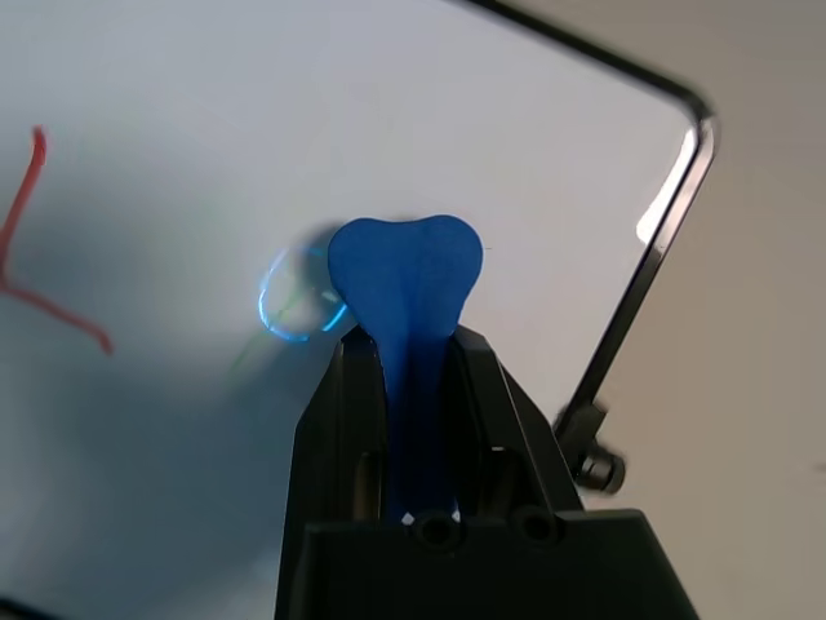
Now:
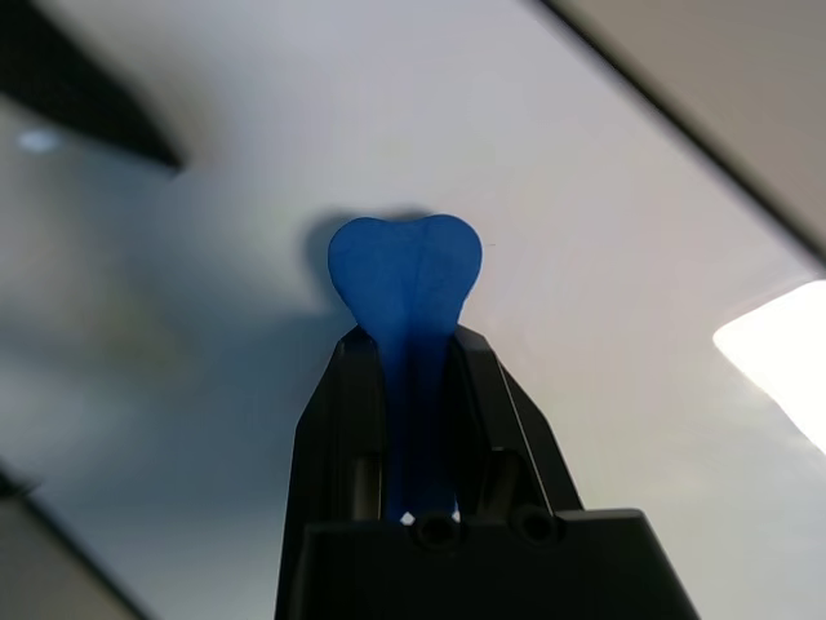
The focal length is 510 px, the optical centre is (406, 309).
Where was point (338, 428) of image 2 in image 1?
on the gripper
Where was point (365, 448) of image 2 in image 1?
on the gripper
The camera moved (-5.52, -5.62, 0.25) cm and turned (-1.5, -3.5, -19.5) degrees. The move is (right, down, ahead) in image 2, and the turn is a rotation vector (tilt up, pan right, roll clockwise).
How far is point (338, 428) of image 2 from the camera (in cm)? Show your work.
Same point in image 1: it moves with the camera, so can't triangulate
Depth ≈ 8.6 cm
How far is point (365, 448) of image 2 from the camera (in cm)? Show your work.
Same point in image 1: it moves with the camera, so can't triangulate
Depth ≈ 8.2 cm
